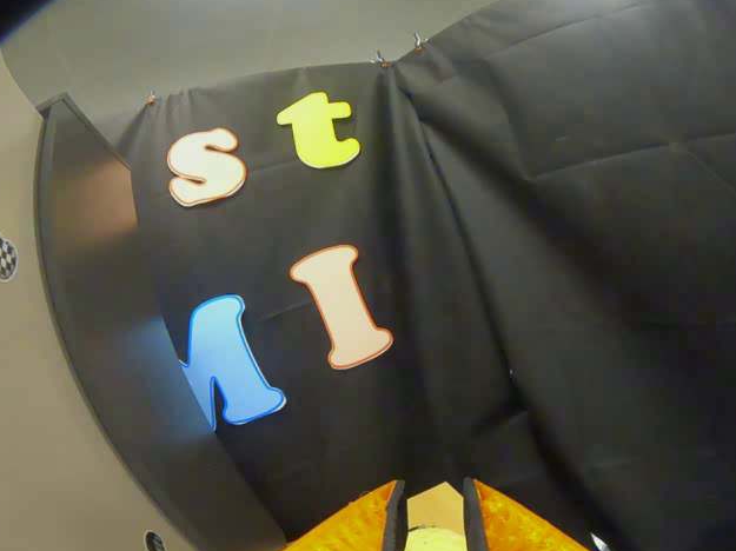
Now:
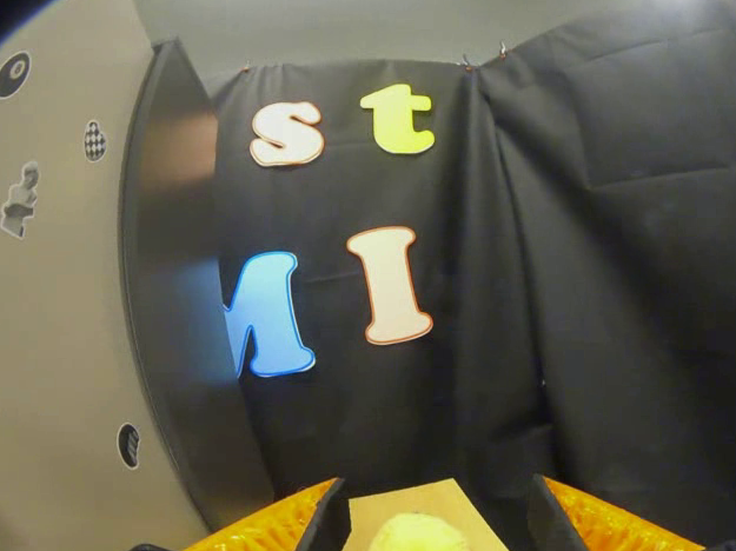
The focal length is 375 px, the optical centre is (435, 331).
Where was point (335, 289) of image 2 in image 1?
[288, 321]
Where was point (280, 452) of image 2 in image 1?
[275, 491]
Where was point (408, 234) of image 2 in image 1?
[350, 252]
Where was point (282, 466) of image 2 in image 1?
[280, 504]
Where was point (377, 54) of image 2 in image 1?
[286, 64]
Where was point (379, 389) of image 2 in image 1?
[354, 410]
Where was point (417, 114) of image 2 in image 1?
[338, 123]
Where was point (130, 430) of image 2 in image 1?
[151, 535]
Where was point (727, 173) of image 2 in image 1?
[668, 151]
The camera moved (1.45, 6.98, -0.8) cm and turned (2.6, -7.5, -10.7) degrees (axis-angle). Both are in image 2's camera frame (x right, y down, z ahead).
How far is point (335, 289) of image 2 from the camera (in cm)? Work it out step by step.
In image 1: (288, 321)
Lens distortion: too large to triangulate
Estimated depth ≈ 85.1 cm
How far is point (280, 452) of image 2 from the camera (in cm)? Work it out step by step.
In image 1: (275, 491)
Lens distortion: too large to triangulate
Estimated depth ≈ 80.4 cm
